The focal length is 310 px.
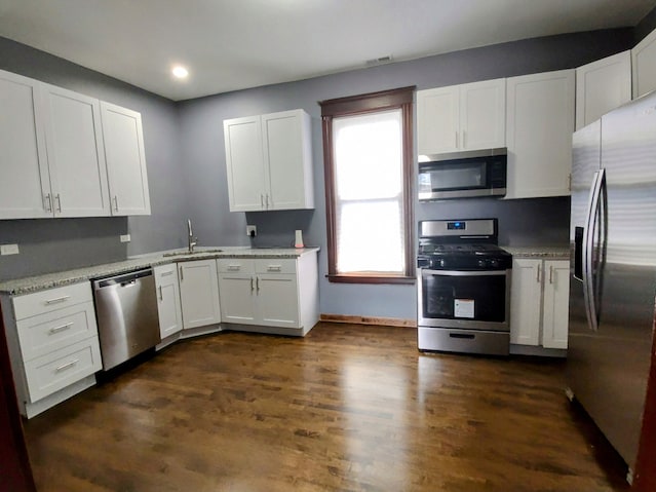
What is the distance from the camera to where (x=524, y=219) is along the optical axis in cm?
308

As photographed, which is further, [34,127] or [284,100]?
[284,100]

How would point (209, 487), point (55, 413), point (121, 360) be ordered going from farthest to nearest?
point (121, 360), point (55, 413), point (209, 487)

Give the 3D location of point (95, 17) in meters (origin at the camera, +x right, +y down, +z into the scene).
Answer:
(-1.76, -1.73, 2.37)

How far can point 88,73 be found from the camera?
3152 millimetres

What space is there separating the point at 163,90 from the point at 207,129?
2.07ft

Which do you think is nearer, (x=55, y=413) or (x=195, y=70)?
(x=55, y=413)

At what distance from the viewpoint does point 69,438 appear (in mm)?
1960

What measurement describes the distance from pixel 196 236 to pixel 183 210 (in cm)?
40

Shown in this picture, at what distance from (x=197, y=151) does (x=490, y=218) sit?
365cm

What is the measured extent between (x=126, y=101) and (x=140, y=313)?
2410 mm

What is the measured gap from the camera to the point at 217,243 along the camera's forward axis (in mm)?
4228

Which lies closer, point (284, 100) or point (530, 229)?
point (530, 229)

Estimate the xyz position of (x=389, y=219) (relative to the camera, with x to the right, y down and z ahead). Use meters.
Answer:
(0.69, -0.30, 3.52)

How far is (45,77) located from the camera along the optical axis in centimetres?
280

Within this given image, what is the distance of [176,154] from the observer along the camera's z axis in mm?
4163

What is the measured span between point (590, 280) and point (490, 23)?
228 cm

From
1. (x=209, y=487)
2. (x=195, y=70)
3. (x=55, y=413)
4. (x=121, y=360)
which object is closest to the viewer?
(x=209, y=487)

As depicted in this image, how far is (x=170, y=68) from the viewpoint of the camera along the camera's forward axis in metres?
3.23

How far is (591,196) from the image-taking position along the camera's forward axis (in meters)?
1.68

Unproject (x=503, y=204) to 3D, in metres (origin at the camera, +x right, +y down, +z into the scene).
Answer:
(1.75, -0.41, 3.11)

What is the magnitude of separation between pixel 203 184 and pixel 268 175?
1175mm

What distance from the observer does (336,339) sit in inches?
130
